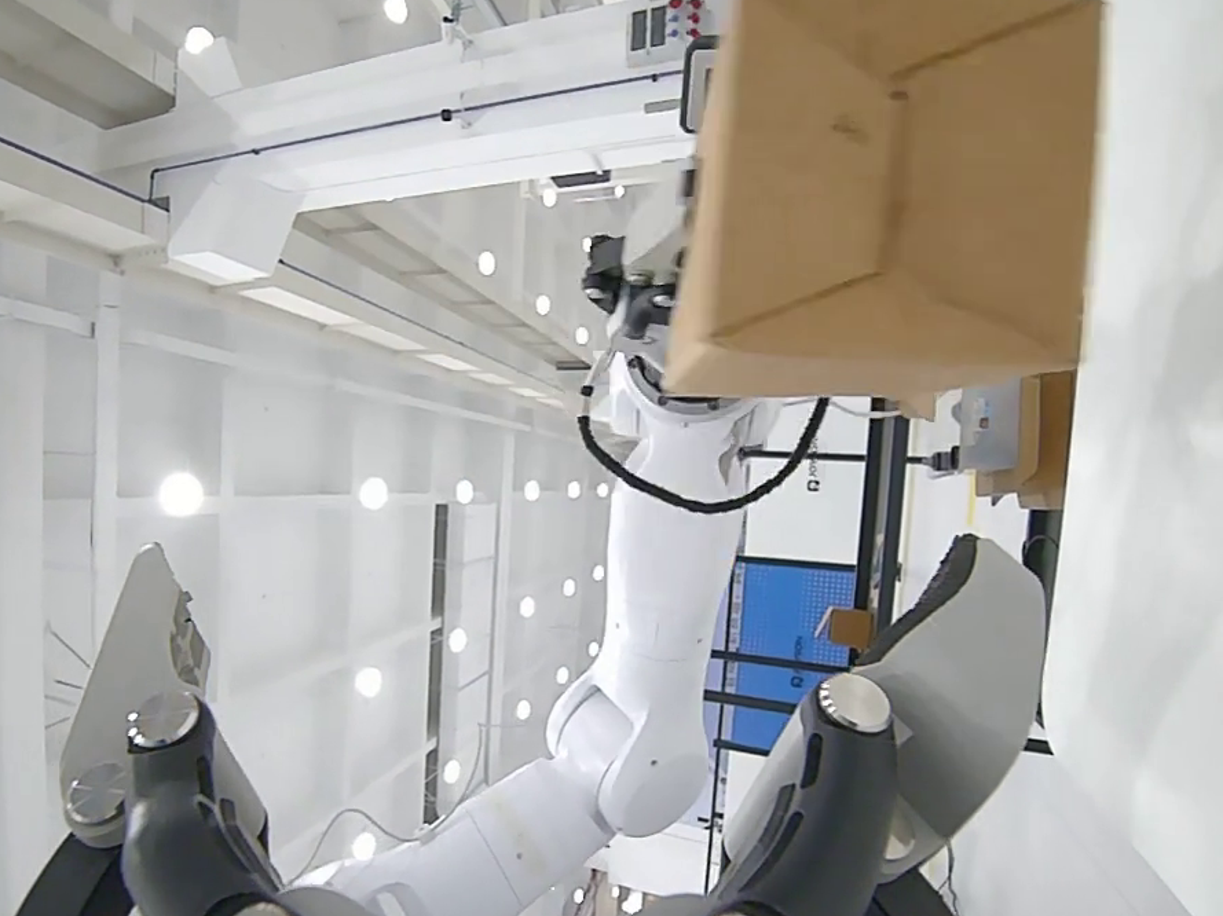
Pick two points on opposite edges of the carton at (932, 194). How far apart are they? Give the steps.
Physical size ≈ 9.2 cm
Opposite edges: (698, 173), (1093, 209)
Apparent size = √((1093 - 698)² + (209 - 173)²) = 397 px
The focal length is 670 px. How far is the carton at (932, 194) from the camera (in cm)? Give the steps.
Depth = focal length × physical size / apparent size = 670 × 9.2 / 397 = 15.5 cm
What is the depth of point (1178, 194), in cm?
31.6
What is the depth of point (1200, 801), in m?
0.28
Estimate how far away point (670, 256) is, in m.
0.27
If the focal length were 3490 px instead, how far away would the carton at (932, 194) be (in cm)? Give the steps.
Depth = focal length × physical size / apparent size = 3490 × 9.2 / 397 = 80.9 cm
